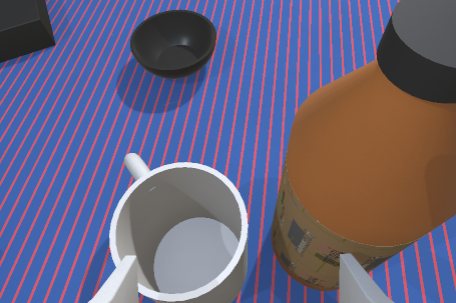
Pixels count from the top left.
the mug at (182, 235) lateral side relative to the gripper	Left
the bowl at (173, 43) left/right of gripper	Left
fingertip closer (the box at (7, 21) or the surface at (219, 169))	The surface at (219, 169)
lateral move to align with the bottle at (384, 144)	Right by 1.7 in
